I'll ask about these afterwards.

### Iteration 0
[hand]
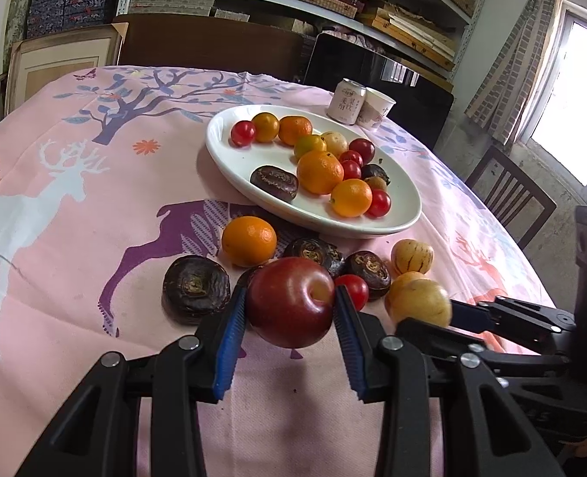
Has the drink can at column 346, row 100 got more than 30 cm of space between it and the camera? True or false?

True.


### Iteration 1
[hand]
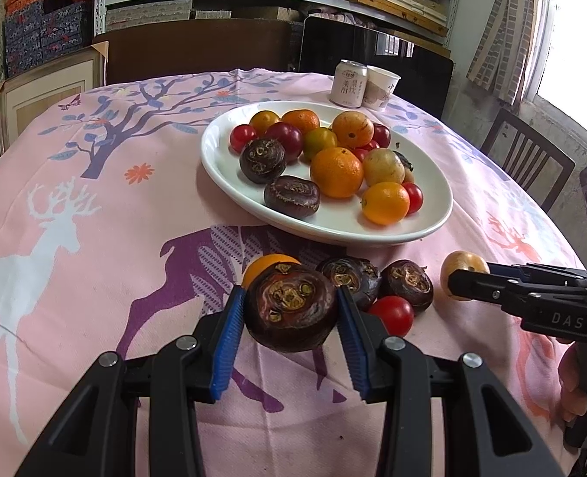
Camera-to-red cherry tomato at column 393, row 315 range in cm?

~13.9 cm.

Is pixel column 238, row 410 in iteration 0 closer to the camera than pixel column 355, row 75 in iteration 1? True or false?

True.

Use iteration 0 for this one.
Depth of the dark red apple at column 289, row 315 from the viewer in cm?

~10.1 cm.


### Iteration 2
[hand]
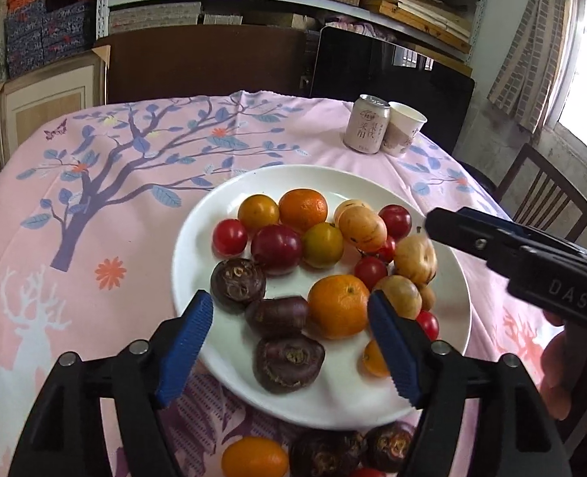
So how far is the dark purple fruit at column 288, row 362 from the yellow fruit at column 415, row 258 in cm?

~12.5 cm.

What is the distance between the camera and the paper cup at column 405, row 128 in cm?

~39.0 cm.

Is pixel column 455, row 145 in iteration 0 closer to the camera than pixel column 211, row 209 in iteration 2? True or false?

False.

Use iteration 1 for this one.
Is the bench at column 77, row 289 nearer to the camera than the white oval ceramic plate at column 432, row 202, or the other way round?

The bench.

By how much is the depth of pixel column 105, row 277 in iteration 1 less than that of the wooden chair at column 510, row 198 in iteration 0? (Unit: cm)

57.8 cm.

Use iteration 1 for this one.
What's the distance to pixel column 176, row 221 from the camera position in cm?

~19.5 cm.

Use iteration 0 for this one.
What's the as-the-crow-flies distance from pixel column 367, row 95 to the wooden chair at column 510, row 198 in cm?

~69.6 cm.

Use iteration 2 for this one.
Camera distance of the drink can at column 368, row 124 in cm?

~38.4 cm.

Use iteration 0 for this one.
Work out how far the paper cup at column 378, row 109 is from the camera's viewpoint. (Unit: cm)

~49.7 cm.

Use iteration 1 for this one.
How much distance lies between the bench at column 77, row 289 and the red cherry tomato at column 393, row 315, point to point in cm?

~20.2 cm.

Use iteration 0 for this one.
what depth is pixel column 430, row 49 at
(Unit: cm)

~109.8 cm.

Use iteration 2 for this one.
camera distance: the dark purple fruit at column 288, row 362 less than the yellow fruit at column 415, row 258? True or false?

True.

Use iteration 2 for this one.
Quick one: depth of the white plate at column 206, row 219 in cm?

~21.6 cm.

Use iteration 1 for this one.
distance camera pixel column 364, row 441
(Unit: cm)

~10.7 cm.

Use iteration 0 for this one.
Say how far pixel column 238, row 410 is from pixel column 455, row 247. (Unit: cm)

~31.4 cm.

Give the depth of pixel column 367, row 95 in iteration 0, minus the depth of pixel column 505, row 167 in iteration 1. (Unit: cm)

-22.2 cm.

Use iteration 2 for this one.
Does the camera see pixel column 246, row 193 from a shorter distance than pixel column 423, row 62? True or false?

True.

